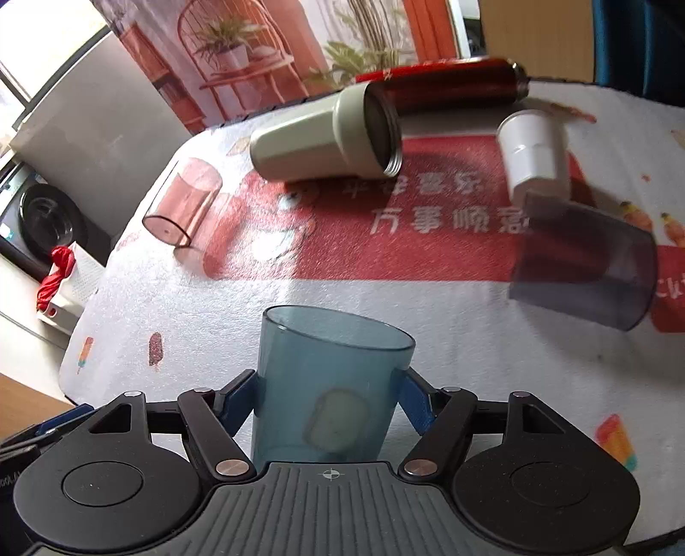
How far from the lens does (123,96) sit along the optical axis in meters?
1.089

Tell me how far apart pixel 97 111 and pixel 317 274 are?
1.688m

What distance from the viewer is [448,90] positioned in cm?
27.8

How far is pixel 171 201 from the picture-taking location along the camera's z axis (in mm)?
301

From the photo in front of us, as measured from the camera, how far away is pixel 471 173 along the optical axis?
0.829 ft

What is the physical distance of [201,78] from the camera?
3.037 feet

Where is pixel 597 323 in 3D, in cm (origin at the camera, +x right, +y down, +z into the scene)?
(17.6, 1.7, 15.7)

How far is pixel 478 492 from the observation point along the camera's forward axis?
0.046m

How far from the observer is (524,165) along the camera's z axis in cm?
18.4

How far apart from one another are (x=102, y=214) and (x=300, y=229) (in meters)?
1.843

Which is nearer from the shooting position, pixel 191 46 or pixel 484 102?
pixel 484 102

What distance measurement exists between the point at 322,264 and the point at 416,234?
80 millimetres

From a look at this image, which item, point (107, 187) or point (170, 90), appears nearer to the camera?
point (170, 90)

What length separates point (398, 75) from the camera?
28.3cm

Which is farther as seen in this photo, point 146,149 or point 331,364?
point 146,149

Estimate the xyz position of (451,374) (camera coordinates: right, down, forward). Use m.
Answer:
(0.074, 0.047, 0.184)

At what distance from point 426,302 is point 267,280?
136mm
